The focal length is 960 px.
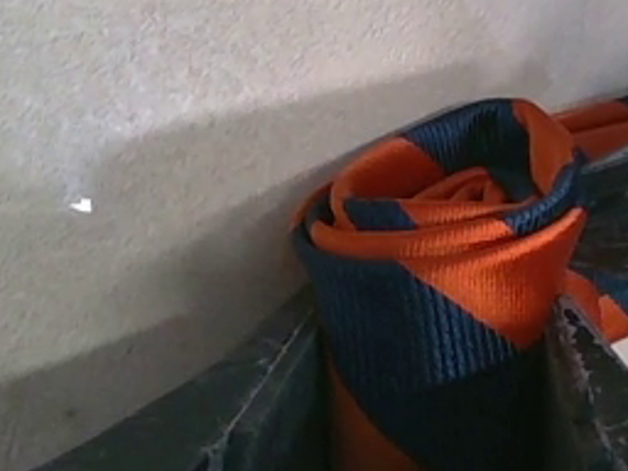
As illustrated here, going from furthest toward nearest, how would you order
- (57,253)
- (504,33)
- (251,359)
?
1. (504,33)
2. (57,253)
3. (251,359)

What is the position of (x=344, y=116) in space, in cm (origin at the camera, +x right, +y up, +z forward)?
(0.5, 2.0, 15.9)

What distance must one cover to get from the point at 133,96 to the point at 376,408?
5.4cm

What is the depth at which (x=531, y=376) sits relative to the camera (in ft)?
0.41

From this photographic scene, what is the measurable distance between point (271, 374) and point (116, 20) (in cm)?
5.5

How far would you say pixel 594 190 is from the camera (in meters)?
0.15

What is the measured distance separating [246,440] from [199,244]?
0.06 m

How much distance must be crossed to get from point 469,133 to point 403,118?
13 millimetres

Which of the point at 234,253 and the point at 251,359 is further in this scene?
the point at 234,253

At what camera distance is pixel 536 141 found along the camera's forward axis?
14.8 centimetres

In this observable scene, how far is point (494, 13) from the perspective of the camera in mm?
175

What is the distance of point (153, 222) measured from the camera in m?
0.14

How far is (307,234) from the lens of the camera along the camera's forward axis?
130 millimetres

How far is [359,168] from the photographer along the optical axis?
148 millimetres

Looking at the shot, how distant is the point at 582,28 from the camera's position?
190 millimetres

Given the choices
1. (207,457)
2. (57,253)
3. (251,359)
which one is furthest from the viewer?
(57,253)

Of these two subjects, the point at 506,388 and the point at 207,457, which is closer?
the point at 207,457

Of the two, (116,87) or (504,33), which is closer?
(116,87)

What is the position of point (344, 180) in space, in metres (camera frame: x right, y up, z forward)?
(0.005, 0.008, 0.143)

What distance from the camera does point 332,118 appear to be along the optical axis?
15.7 centimetres

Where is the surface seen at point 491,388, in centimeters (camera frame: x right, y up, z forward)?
(2.2, -1.9, 12.1)

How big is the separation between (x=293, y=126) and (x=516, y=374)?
0.06 meters

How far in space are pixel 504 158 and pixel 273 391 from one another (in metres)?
0.07
